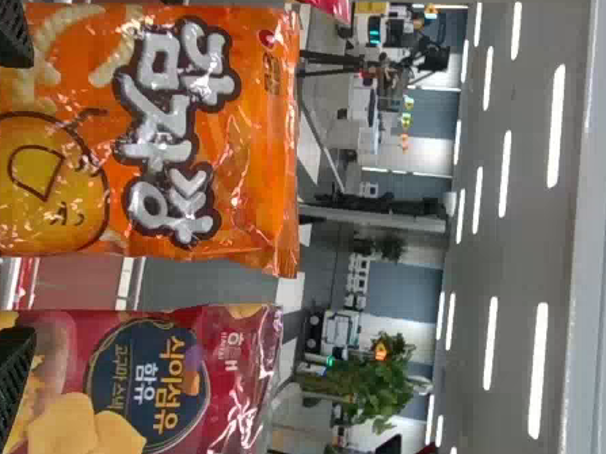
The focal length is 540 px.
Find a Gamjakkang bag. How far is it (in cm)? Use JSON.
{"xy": [98, 144], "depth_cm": 26.9}
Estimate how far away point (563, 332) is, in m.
0.277
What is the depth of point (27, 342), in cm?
13.8
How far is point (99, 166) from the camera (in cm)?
27.1
